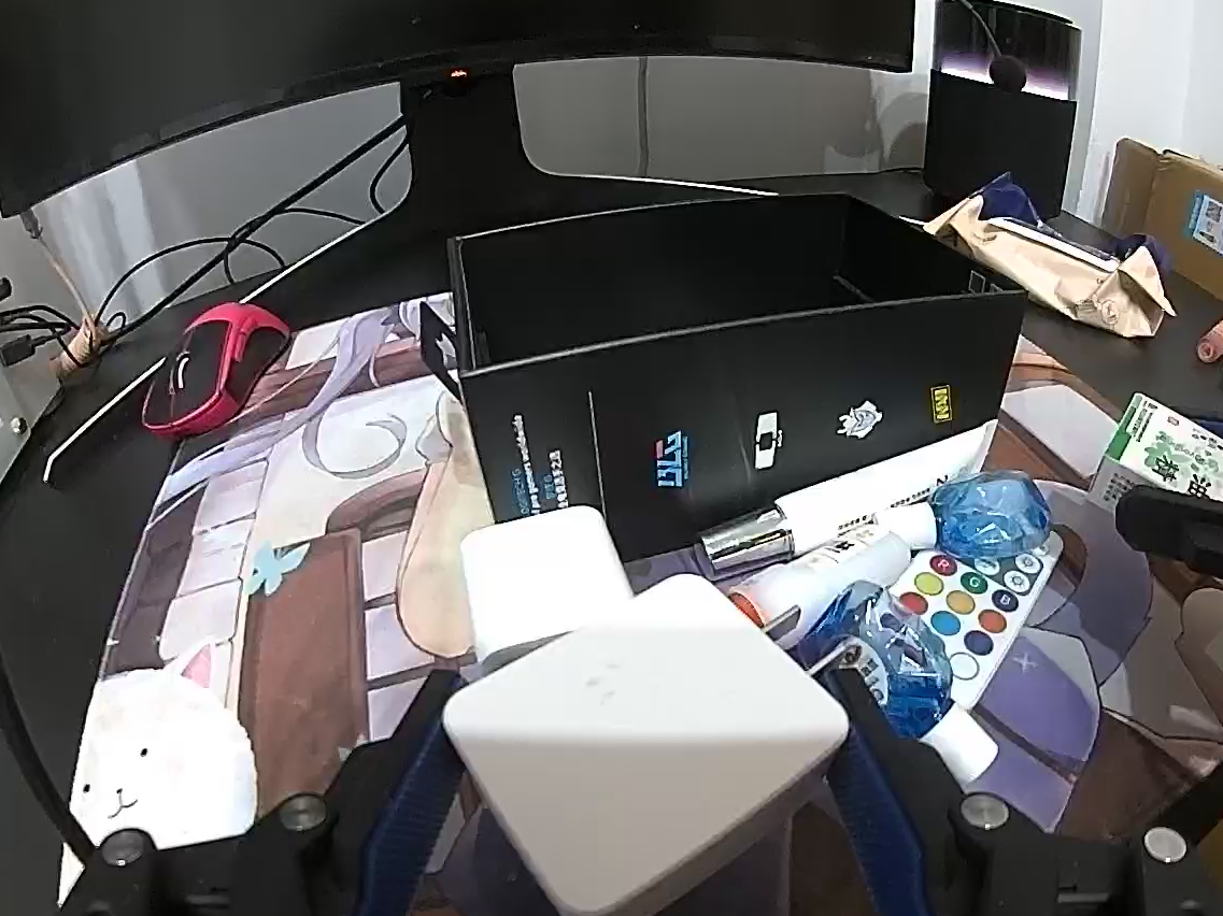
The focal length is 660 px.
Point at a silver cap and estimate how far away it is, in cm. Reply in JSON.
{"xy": [748, 543], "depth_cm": 18.6}
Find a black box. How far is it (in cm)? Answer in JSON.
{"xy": [670, 368], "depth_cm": 16.1}
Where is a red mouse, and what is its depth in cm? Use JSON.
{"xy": [204, 383], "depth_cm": 26.5}
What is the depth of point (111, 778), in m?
0.137
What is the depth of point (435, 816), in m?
0.093
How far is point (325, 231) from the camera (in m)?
0.472
